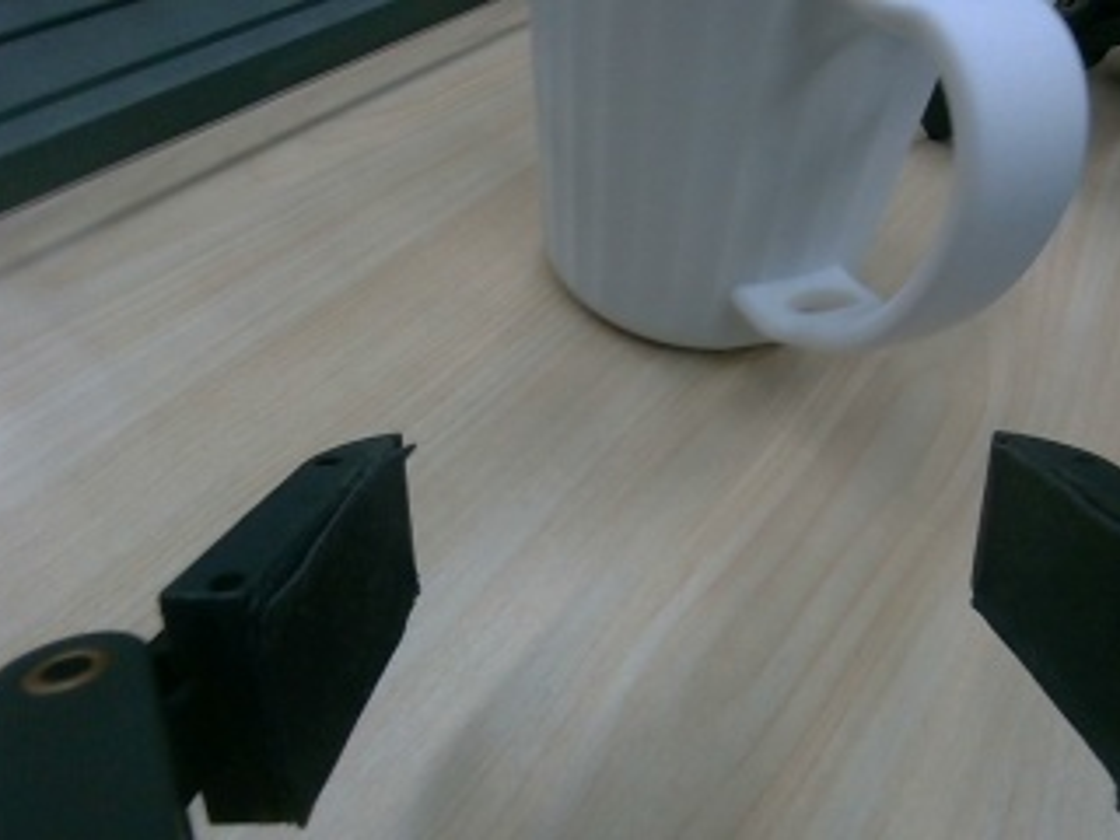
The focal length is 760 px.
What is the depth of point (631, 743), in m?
0.13
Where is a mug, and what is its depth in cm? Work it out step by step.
Location: (684, 159)
Endpoints: (544, 175), (1079, 175)
Apparent span = 1079 − 544 = 535 px
Actual span ≈ 10.6 cm
Distance = focal length × actual span / apparent span = 760 × 10.6 / 535 = 15.1 cm
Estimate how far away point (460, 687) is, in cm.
13.2
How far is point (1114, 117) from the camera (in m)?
0.27
